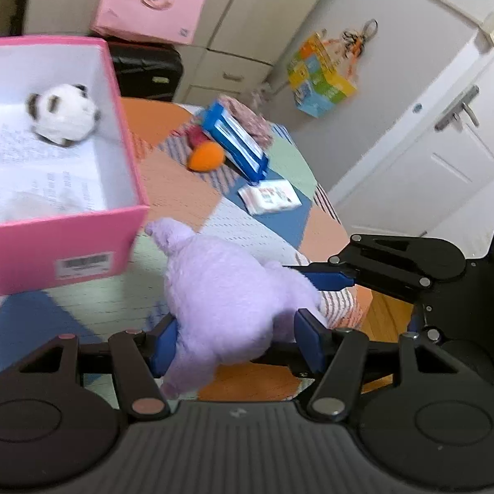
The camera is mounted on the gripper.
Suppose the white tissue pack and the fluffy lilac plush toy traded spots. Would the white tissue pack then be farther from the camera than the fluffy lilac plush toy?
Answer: No.
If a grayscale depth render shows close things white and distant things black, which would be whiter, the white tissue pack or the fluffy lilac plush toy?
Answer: The fluffy lilac plush toy.
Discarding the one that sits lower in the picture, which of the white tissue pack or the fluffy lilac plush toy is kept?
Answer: The white tissue pack.
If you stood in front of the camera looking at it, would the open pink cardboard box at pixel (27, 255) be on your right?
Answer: Yes.
